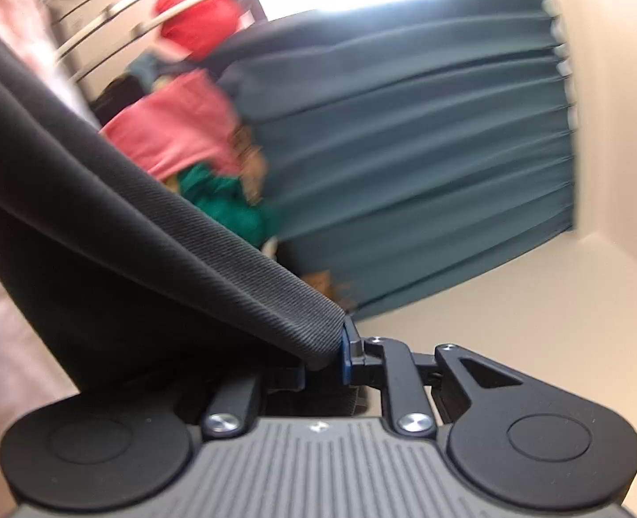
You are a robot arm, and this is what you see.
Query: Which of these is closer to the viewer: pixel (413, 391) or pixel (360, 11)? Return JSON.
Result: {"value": "pixel (413, 391)"}
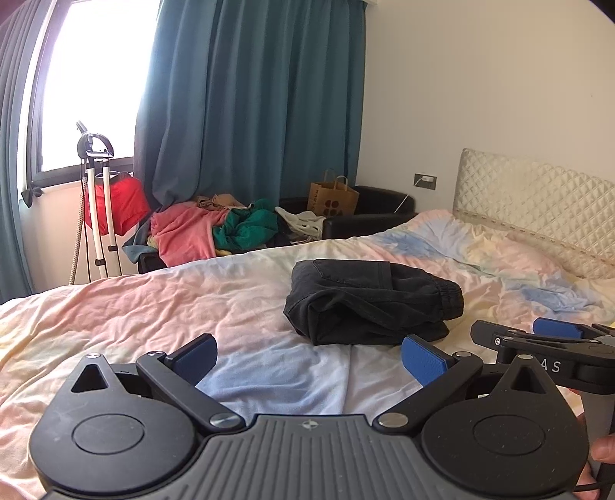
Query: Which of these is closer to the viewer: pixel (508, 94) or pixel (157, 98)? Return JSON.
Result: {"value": "pixel (508, 94)"}
